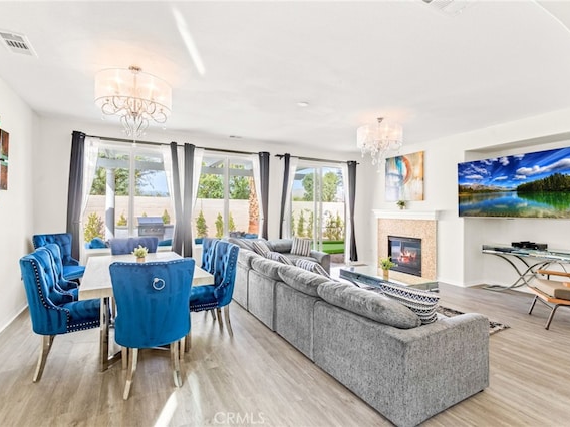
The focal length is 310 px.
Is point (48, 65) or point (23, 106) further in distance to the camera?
point (23, 106)

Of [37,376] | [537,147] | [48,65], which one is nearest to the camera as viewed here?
[37,376]

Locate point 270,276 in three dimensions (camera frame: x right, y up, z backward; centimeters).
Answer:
(-16, -70, -353)

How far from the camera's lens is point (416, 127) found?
5452 mm

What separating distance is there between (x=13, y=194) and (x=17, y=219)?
352 mm

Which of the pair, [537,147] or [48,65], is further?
[537,147]

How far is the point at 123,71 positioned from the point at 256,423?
10.7ft

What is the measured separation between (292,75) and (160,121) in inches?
107

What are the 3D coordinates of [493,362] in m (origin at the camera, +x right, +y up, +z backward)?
(1.92, -1.37, -2.85)

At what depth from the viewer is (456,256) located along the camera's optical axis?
5912 mm

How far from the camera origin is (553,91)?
12.2 ft

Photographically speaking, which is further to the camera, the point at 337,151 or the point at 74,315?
the point at 337,151

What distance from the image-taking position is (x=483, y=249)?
5.70m

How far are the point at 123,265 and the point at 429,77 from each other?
348 cm

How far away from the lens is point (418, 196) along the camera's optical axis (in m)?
6.67

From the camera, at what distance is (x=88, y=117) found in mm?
5175

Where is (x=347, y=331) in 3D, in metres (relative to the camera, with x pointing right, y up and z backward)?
(0.48, -0.90, -2.39)

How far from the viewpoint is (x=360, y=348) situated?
2.27 meters

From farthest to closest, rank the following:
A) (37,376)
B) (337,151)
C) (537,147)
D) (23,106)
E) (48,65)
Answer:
(337,151) → (537,147) → (23,106) → (48,65) → (37,376)

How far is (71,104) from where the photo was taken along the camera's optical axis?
14.9 ft

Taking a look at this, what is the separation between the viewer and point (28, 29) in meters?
2.65

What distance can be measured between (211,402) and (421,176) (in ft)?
19.5

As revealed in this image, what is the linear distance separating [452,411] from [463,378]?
0.24 m
